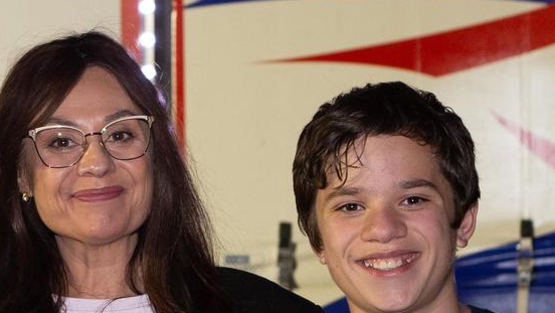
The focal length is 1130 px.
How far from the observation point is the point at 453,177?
225 centimetres

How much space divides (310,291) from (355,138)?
3.40m

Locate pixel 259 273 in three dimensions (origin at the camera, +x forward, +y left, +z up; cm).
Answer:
(551, 9, -57)

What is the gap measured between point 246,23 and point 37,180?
3249 mm

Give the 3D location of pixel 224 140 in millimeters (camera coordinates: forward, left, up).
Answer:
(5519, 258, 78)

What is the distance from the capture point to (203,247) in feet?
8.48

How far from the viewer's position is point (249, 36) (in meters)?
5.54

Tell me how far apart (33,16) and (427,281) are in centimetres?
377

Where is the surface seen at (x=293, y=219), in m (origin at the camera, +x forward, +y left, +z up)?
(5.51, -0.08, -0.31)

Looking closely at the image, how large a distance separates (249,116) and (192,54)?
0.41 meters

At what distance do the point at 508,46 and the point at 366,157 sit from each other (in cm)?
359

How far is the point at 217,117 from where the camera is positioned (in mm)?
5527

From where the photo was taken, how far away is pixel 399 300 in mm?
2122

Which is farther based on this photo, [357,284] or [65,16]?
[65,16]

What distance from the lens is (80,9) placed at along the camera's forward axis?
551cm

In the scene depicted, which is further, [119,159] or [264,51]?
[264,51]

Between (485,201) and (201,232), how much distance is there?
3233 millimetres

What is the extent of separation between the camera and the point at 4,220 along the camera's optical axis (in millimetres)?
2531

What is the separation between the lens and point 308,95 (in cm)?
554

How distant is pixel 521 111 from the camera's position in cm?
564

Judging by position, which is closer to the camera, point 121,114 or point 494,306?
point 121,114
